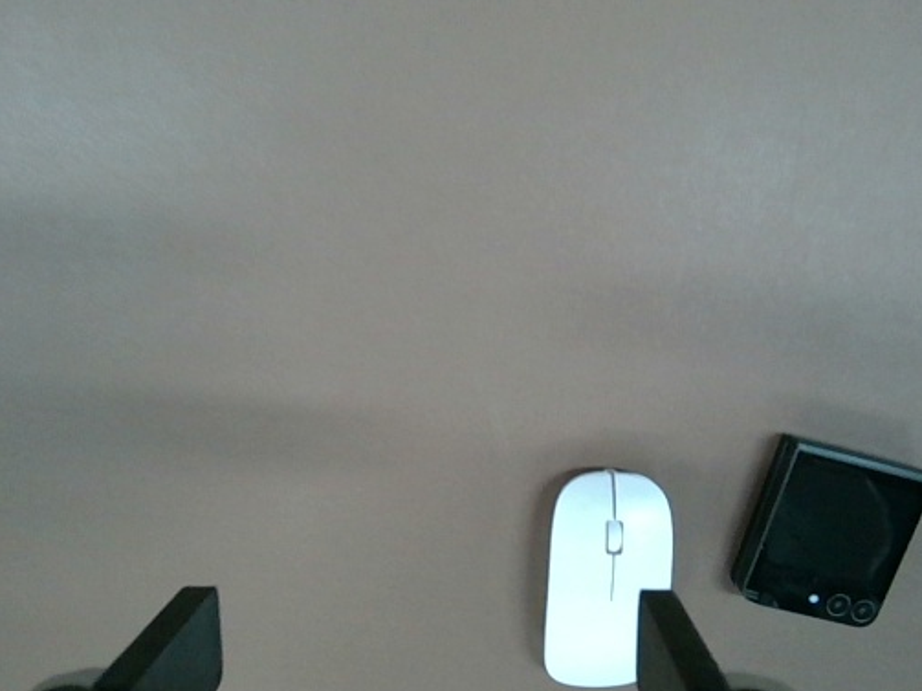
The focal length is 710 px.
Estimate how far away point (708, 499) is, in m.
0.346
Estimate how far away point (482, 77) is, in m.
0.302
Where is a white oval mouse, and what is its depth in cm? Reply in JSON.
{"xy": [609, 578], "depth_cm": 32.5}
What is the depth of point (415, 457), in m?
0.335
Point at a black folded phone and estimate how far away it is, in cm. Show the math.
Pixel: (833, 534)
Edges: (799, 613), (860, 454)
Size in pixels = √((860 - 799)² + (613 - 454)²) = 170 px
Physical size ≈ 8.5 cm
Depth = focal length × physical size / size in pixels = 710 × 8.5 / 170 = 35.5 cm
